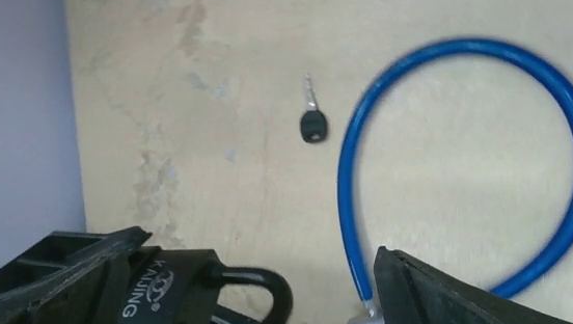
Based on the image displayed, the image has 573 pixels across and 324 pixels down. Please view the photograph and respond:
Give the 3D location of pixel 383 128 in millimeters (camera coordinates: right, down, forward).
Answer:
(77, -27, 366)

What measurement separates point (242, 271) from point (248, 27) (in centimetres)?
30.7

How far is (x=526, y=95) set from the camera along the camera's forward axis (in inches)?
11.85

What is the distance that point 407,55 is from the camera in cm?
34.0

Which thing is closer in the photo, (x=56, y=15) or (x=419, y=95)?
(x=419, y=95)

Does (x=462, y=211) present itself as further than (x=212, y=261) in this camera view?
Yes

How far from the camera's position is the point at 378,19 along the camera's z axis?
0.356m

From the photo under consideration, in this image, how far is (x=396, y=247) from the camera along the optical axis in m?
0.373

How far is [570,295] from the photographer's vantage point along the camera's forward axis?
0.301 metres

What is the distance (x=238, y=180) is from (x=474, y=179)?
0.779ft

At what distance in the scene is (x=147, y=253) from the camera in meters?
0.201

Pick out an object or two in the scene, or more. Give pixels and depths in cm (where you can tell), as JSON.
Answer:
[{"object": "key", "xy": [310, 120], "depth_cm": 40.2}, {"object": "blue cable", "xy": [473, 47]}]

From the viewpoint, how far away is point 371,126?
0.373 m

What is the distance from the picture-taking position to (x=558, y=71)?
283 mm

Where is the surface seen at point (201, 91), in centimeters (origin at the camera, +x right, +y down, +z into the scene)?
(-9.4, -7.7, 49.2)

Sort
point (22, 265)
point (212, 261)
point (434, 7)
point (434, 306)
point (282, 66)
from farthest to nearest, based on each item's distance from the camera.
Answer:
point (282, 66) > point (434, 7) > point (22, 265) > point (212, 261) > point (434, 306)

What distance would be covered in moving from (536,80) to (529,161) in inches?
2.05

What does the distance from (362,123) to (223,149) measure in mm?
173
